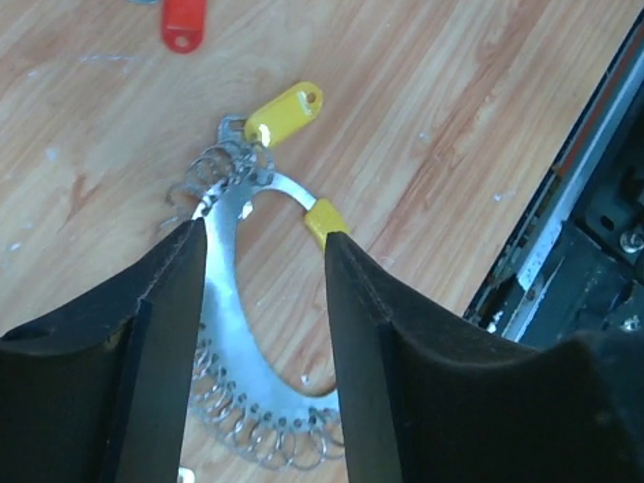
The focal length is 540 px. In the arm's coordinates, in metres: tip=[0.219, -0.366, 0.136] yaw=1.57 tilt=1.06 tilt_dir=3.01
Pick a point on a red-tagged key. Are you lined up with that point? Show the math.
Red-tagged key: pixel (184, 0)
Spot straight below the gripper: (209, 249)
Error right in the picture ≈ -0.019 m
Error up in the picture ≈ 0.125 m
Picture right, in the arm's axes = (cos(yaw), sin(yaw)) = (cos(1.57), sin(1.57)) = (0.001, 1.000)
Picture up, in the arm's axes = (-sin(yaw), cos(yaw)) = (-1.000, 0.001)
Move = error right · picture right + error up · picture up = -0.019 · (0.001, 1.000) + 0.125 · (-1.000, 0.001) = (-0.125, -0.019) m
Target = tip + move = (0.219, -0.366) + (-0.125, -0.019) = (0.094, -0.385) m
Length of the move = √((-0.125)² + (-0.019)²) = 0.126 m
Lined up (within 0.02 m)? 0.126 ≥ 0.02, so no
